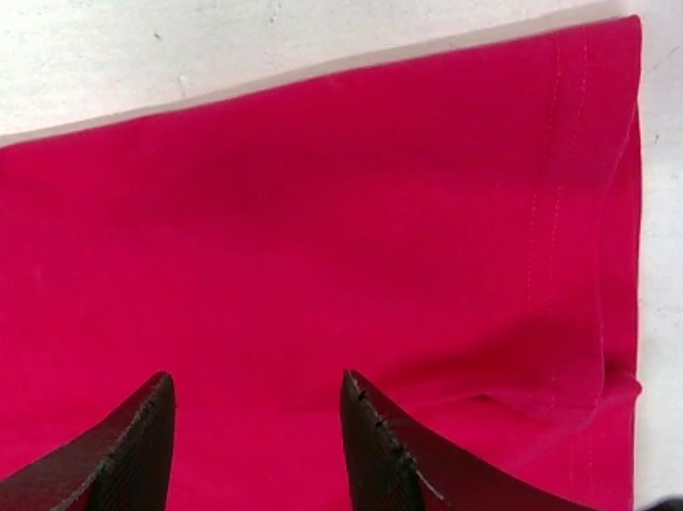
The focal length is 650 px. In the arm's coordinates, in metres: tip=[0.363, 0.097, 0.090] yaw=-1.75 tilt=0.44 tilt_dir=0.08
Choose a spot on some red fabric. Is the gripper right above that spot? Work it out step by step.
Red fabric: at (420, 222)
Spot straight below the gripper: (289, 245)
Offset right in the picture ~ 0.043 m
Offset up in the picture ~ 0.009 m
Picture right, in the arm's axes = (cos(yaw), sin(yaw)) = (cos(-1.75), sin(-1.75)) = (-0.178, -0.984)
Picture up, in the arm's axes = (-sin(yaw), cos(yaw)) = (0.984, -0.178)
Move = offset right * picture right + offset up * picture up = 0.043 * (-0.178, -0.984) + 0.009 * (0.984, -0.178) = (0.001, -0.044) m
Target = tip + move = (0.363, 0.097) + (0.001, -0.044) = (0.364, 0.053) m
Distance to move = sqrt(0.001**2 + (-0.044)**2) = 0.044 m
Lined up (within 0.02 m)? 0.044 >= 0.02, so no
